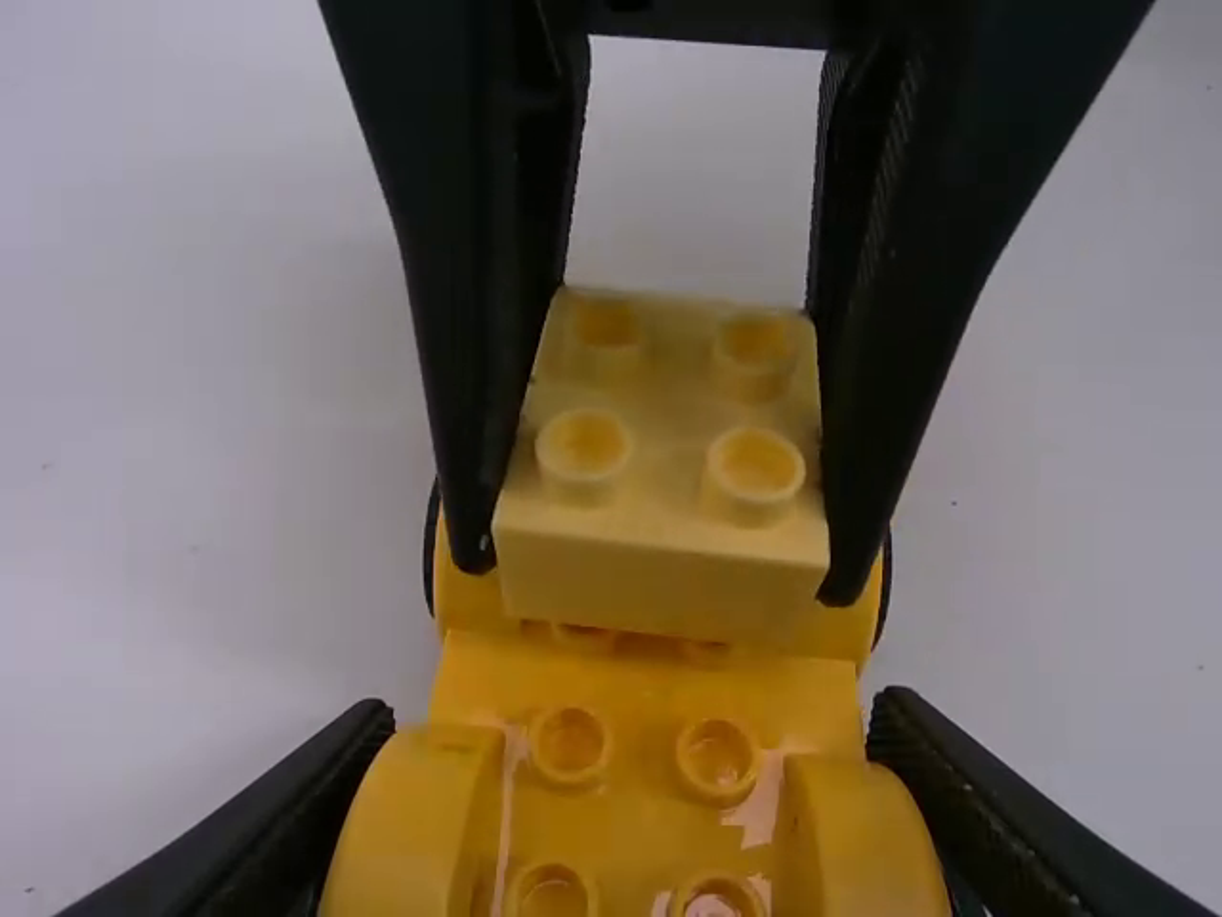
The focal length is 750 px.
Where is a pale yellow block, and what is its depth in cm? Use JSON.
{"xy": [659, 461], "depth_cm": 7.5}
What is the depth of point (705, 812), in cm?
7.9
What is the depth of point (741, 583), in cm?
7.3
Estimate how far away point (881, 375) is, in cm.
6.6
